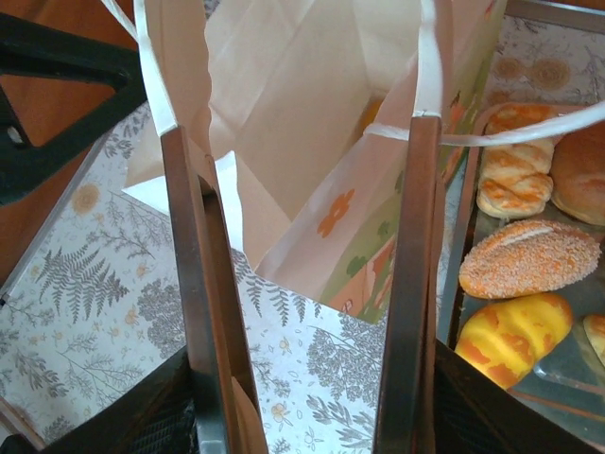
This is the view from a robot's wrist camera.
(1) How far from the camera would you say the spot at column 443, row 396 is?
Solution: 7.8 cm
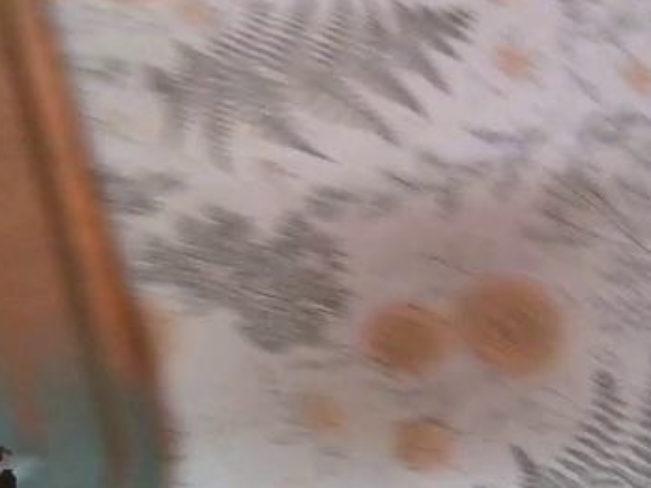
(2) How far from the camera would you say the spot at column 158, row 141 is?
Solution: 31.4 cm
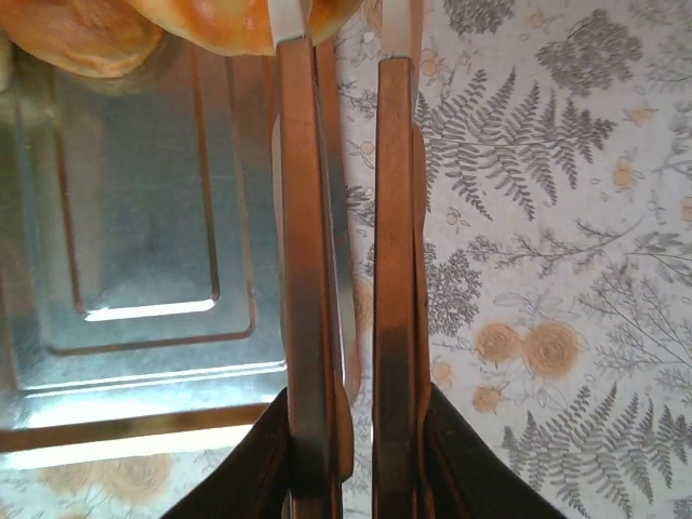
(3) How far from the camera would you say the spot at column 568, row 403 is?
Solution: 29.4 cm
